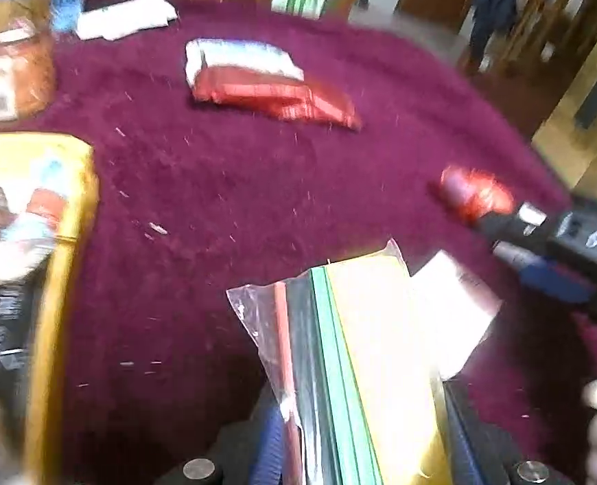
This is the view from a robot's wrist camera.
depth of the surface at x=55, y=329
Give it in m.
0.157 m
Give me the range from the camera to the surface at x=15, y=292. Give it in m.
0.164 m
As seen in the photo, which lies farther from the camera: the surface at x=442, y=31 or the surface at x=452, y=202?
the surface at x=442, y=31
